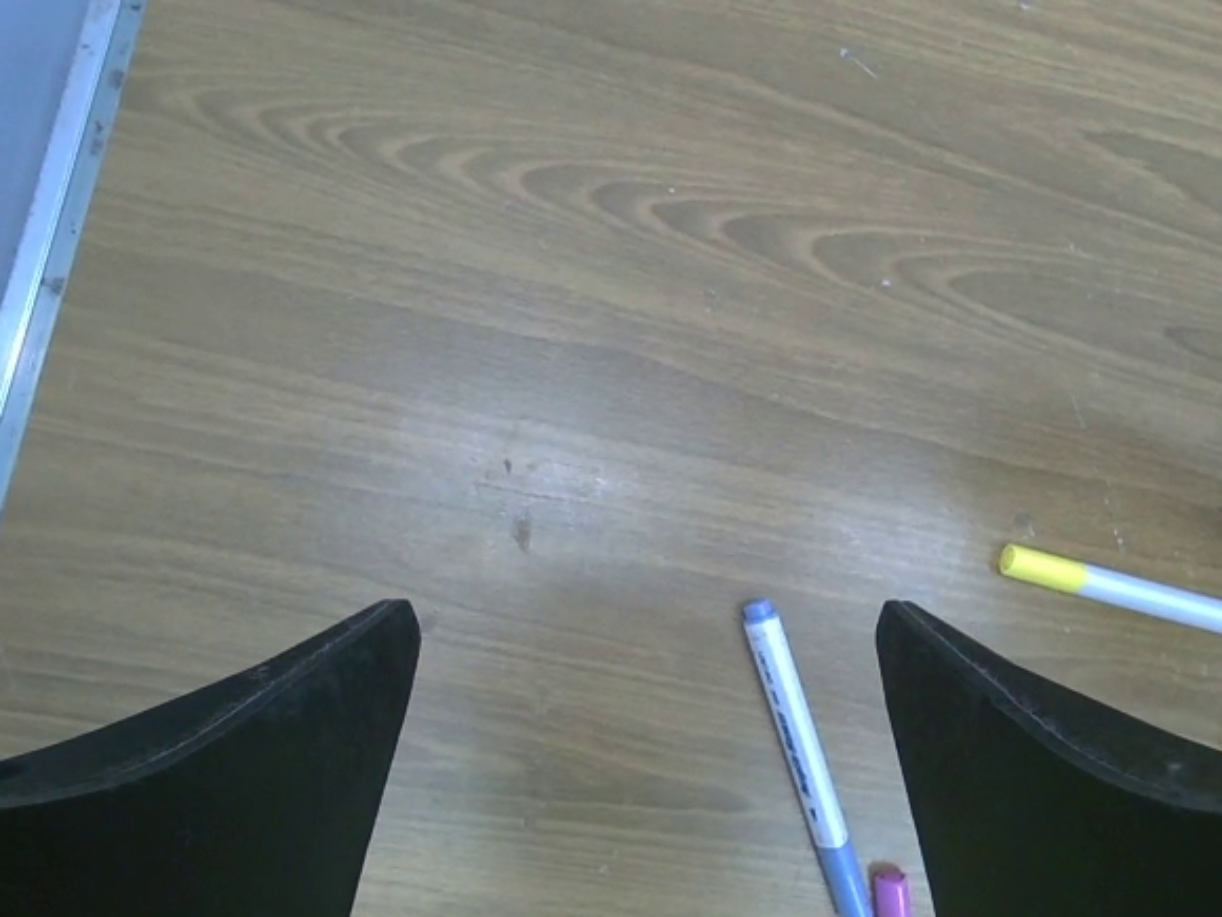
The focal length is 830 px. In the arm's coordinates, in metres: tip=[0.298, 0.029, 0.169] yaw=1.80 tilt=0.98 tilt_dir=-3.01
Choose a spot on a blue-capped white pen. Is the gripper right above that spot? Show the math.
Blue-capped white pen: at (801, 762)
Spot straight below the gripper: (601, 609)
Gap right in the picture ≈ 0.072 m
Gap up in the picture ≈ -0.056 m
Picture right, in the arm's axes = (cos(yaw), sin(yaw)) = (cos(1.80), sin(1.80)) = (-0.227, 0.974)
Picture up, in the arm's axes = (-sin(yaw), cos(yaw)) = (-0.974, -0.227)
Move = gap right × picture right + gap up × picture up = 0.072 × (-0.227, 0.974) + (-0.056) × (-0.974, -0.227) = (0.038, 0.083) m
Target = tip + move = (0.298, 0.029) + (0.038, 0.083) = (0.336, 0.112) m
Distance to move = √(0.038² + 0.083²) = 0.091 m
Lined up (within 0.02 m)? 0.091 ≥ 0.02, so no
